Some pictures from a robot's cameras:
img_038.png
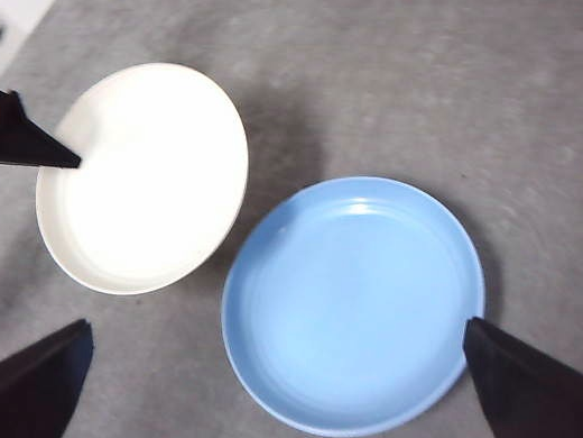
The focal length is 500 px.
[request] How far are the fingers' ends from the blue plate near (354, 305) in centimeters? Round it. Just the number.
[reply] 28
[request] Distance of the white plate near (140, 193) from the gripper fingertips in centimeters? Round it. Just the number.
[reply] 35
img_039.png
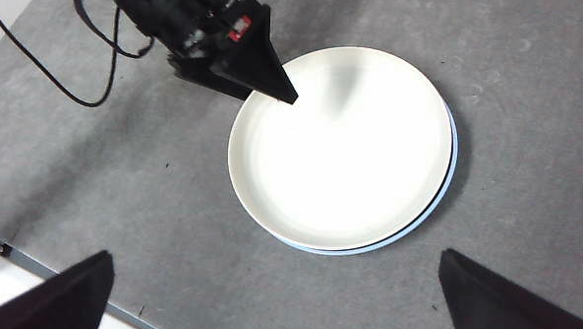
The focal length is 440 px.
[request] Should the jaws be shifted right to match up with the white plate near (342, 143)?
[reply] yes
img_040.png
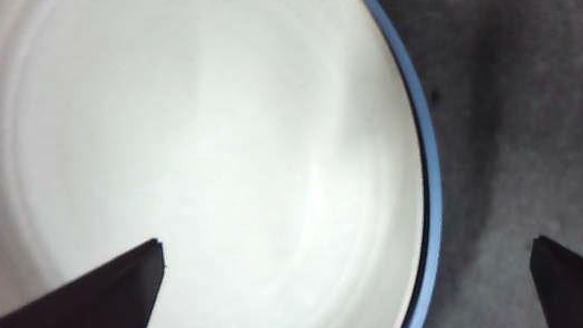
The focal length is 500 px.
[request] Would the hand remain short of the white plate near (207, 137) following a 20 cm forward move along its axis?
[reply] no
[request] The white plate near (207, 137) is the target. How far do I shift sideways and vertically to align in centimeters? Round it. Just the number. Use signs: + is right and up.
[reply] [-6, +0]
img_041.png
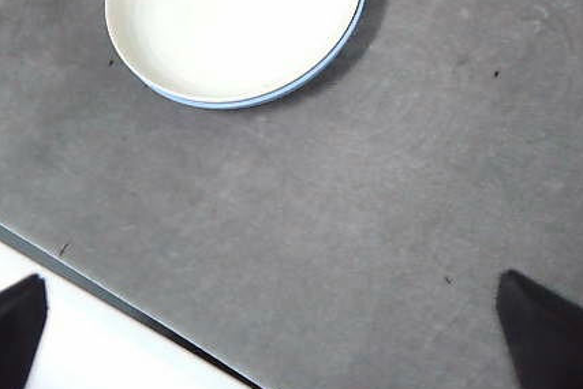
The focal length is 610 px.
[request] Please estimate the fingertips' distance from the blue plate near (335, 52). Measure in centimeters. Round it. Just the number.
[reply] 34
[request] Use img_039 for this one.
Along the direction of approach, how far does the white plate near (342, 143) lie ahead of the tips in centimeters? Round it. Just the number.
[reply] 30
